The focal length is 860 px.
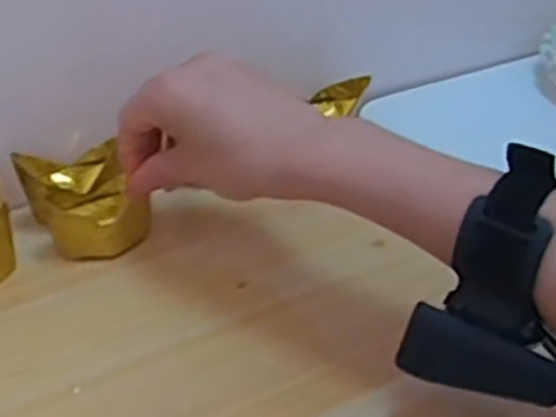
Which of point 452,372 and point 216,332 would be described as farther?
point 216,332

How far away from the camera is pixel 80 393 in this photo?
16.49 inches

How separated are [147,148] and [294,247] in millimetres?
93

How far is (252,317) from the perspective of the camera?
0.45 m

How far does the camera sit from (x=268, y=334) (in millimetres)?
436

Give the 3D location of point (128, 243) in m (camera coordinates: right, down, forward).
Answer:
(-0.078, 0.018, 0.479)

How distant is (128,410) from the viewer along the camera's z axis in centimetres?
40.9

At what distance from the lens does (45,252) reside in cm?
48.8

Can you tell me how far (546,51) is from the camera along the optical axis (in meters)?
0.58

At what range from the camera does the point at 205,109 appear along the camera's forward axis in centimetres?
39.7

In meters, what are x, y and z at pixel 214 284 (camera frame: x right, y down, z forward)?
(-0.032, 0.040, 0.467)

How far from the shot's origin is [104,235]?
466 mm

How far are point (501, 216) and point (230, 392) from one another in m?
0.16

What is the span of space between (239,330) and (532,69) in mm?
295

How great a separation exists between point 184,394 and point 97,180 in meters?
0.14

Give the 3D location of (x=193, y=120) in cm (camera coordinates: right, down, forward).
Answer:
(-3.7, -4.0, 40.2)

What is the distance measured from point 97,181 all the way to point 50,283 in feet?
0.20

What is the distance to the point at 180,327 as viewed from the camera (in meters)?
0.44

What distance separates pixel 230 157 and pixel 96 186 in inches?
4.73

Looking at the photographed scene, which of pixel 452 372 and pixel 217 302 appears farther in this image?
pixel 217 302

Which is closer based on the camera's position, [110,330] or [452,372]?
[452,372]
